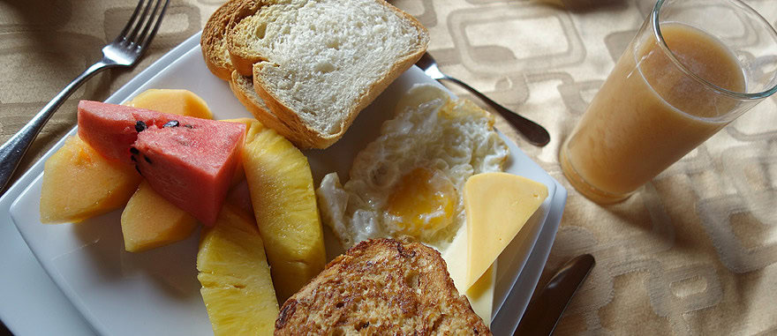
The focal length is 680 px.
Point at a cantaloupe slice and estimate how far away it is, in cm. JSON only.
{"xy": [83, 183], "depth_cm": 36.8}
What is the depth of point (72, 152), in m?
0.374
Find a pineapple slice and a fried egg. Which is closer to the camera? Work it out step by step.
Pineapple slice: pixel (283, 208), depth ≈ 38.0 cm
Fried egg: pixel (413, 171), depth ≈ 42.8 cm
Depths: 38.0 < 42.8
Closer: pineapple slice
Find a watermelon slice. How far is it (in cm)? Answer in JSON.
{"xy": [169, 152], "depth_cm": 35.8}
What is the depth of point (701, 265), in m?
0.469
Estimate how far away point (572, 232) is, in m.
0.473
